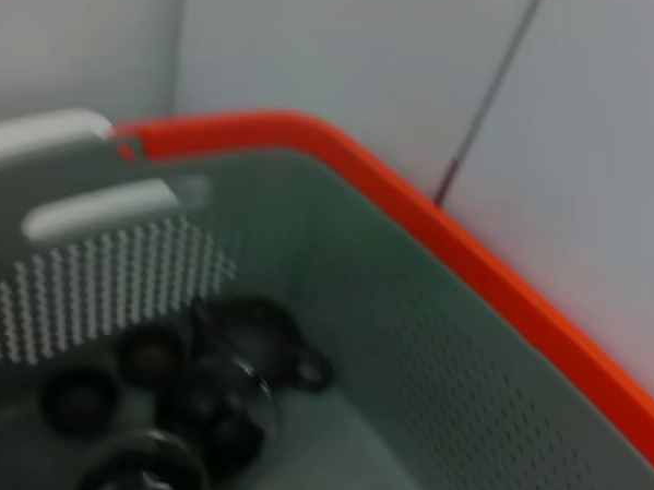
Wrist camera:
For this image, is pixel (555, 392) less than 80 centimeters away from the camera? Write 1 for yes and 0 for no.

1

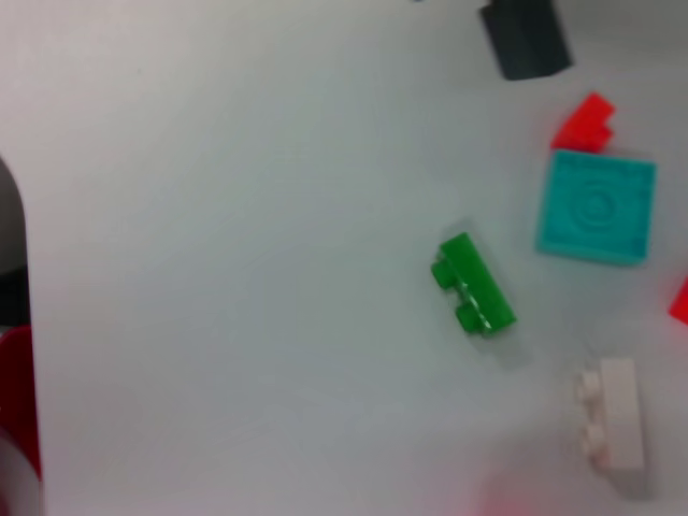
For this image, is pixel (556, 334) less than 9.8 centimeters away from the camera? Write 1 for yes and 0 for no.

0

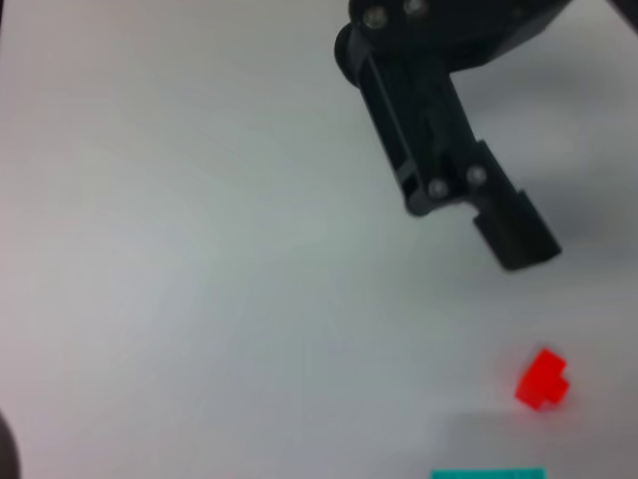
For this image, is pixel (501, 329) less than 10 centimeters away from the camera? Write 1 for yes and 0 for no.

0

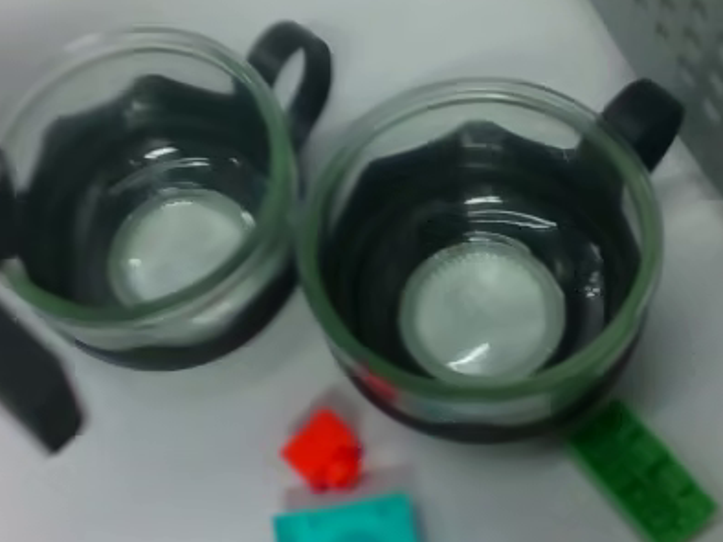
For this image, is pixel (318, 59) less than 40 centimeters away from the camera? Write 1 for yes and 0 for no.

1

